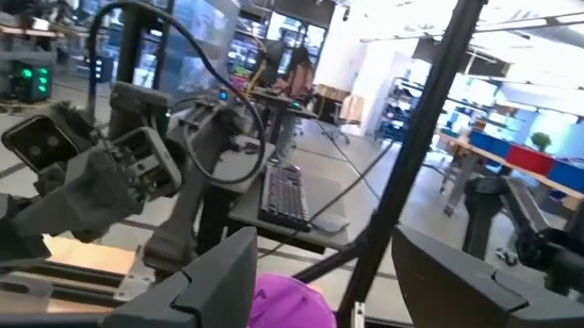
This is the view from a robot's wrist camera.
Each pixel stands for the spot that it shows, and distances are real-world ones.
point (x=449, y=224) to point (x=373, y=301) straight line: 240.4 cm
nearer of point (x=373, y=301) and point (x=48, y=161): point (x=48, y=161)
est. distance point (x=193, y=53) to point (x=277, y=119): 246.5 cm
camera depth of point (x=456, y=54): 54.1 cm
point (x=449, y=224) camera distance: 428.9 cm
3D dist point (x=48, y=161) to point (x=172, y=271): 38.3 cm
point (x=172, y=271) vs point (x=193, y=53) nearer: point (x=172, y=271)
